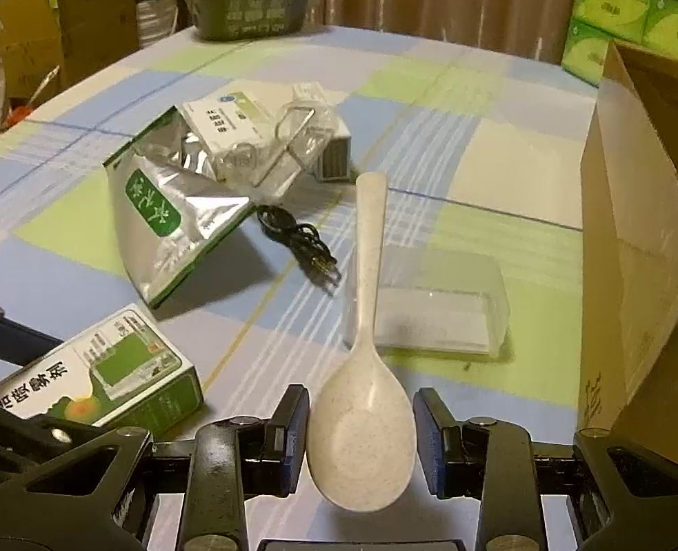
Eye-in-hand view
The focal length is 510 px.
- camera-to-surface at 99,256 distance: 315 mm.
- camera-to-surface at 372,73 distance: 586 mm.
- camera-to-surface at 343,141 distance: 374 mm.
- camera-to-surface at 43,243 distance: 324 mm.
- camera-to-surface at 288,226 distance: 331 mm.
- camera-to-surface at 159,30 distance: 1433 mm.
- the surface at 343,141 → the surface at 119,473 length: 330 mm.
